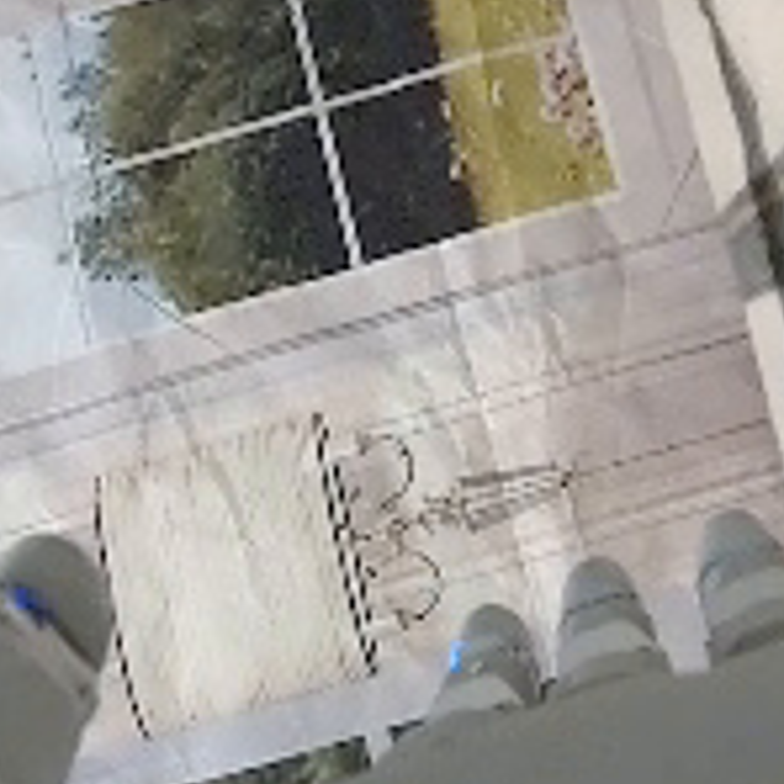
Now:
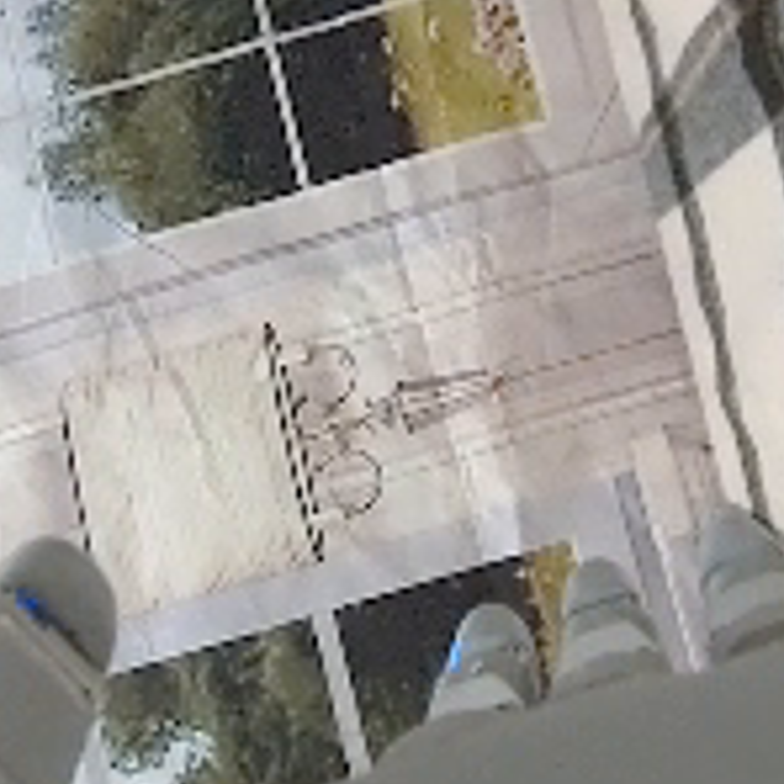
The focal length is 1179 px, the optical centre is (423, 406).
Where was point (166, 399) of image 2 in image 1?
[207, 494]
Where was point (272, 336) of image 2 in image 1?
[322, 425]
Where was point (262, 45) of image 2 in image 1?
[311, 110]
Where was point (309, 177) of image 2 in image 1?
[362, 253]
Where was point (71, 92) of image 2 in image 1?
[107, 162]
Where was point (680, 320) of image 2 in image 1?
[771, 412]
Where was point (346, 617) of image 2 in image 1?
[403, 736]
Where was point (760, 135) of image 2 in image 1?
out of view
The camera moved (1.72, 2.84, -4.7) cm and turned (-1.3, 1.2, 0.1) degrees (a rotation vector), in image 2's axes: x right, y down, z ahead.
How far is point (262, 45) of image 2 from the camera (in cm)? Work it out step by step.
Match in image 1: (311, 110)
Lens distortion: small, but non-square pixels can throw off triangulation
Depth ≈ 60.1 cm
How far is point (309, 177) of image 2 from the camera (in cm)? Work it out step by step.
Match in image 1: (362, 253)
Lens distortion: small, but non-square pixels can throw off triangulation
Depth ≈ 59.2 cm
